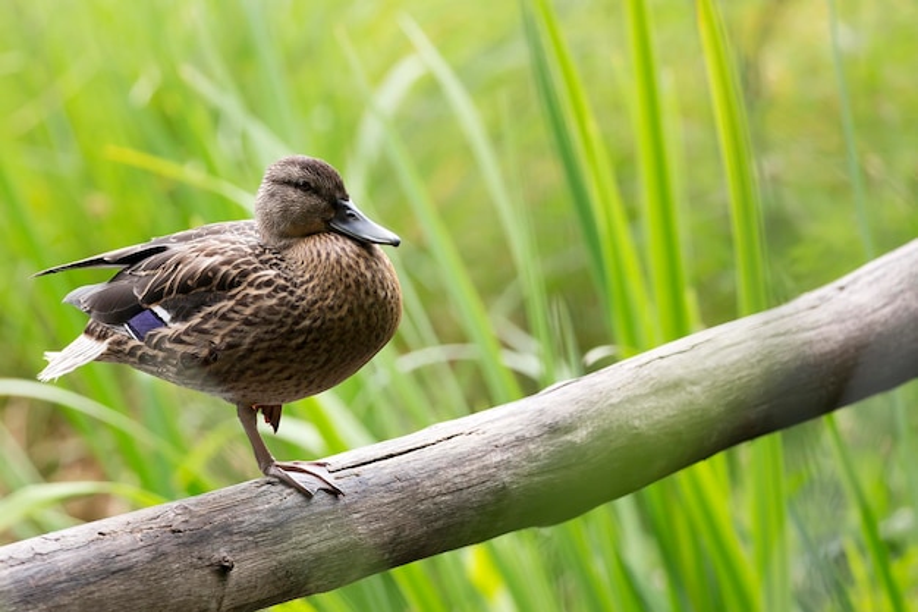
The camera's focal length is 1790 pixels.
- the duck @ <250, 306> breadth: 178mm
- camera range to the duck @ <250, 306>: 1143mm
